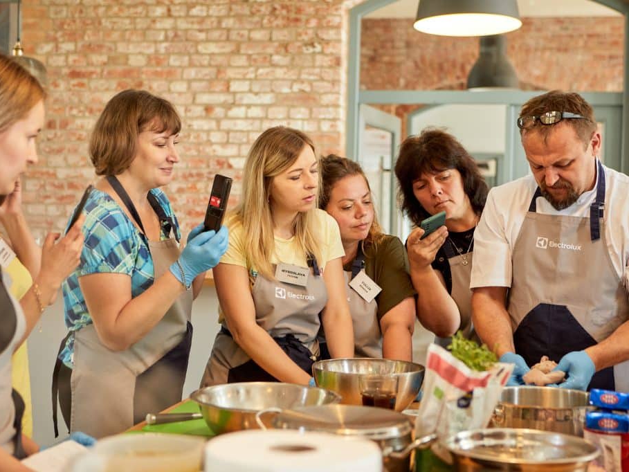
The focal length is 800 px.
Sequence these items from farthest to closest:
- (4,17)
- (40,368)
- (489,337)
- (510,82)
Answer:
(510,82)
(4,17)
(40,368)
(489,337)

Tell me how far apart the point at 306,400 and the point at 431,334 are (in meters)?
3.27

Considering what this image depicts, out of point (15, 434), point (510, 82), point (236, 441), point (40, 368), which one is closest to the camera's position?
point (236, 441)

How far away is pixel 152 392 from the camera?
2334 mm

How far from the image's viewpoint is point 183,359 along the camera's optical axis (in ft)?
7.98

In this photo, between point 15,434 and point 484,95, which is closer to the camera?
point 15,434

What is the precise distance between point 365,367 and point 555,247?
763 millimetres

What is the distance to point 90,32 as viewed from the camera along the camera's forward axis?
16.6ft

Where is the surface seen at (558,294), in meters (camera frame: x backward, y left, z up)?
(-2.35, -0.73, -0.17)

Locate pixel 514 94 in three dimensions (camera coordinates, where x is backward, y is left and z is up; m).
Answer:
(-5.08, -1.28, 0.91)

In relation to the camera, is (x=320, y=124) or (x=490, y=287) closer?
(x=490, y=287)

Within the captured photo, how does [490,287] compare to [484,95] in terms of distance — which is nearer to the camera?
[490,287]

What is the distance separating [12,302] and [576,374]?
53.3 inches

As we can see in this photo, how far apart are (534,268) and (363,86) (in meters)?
6.08

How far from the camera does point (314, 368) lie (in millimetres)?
1893

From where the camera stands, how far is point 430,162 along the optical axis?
280cm

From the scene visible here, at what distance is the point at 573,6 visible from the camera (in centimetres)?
733

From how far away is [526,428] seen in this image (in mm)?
1556

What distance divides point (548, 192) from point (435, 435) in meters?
1.19

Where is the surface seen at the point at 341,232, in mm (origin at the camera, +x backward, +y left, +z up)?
(-2675, -91, 10)

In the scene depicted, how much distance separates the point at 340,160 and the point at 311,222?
1.27 feet

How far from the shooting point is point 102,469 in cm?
110

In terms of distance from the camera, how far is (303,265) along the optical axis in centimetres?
241
